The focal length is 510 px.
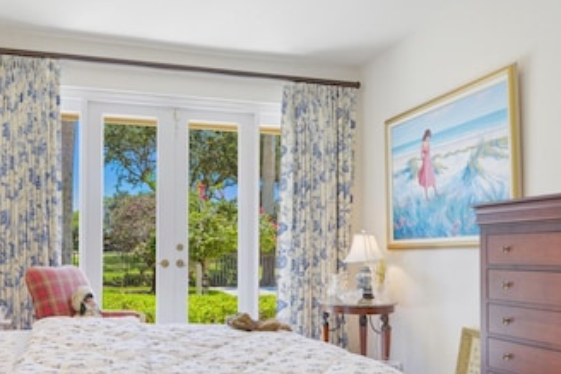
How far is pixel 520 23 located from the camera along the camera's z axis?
341 cm

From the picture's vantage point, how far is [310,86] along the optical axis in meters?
4.95

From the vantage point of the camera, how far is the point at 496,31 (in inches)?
141

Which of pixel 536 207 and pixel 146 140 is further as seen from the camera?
pixel 146 140

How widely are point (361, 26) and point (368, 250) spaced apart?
70.0 inches

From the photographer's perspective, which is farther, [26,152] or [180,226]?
[180,226]

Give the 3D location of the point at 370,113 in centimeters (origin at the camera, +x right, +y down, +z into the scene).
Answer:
(79, -66, 504)

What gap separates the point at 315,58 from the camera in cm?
493

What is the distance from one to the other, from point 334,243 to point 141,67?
236 centimetres

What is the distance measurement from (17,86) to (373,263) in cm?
335

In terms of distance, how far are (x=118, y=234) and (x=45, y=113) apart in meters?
1.19

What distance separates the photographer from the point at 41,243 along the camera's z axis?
3.79m

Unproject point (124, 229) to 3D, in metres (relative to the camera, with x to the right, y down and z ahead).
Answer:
(-1.40, 0.38, 4.37)

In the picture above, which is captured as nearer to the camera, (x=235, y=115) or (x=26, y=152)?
(x=26, y=152)

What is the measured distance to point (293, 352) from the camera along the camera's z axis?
2.17 meters

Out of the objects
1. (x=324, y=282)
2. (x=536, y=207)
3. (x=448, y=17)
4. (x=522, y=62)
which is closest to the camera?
(x=536, y=207)

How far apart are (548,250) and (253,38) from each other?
2.77 metres

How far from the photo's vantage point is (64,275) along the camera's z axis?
350 cm

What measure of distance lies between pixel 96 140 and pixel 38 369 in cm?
308

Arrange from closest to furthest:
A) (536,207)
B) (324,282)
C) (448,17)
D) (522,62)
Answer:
1. (536,207)
2. (522,62)
3. (448,17)
4. (324,282)

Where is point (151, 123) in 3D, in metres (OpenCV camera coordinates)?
(-1.19, -0.57, 4.58)

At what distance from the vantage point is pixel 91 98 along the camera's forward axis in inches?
171

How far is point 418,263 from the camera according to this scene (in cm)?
420
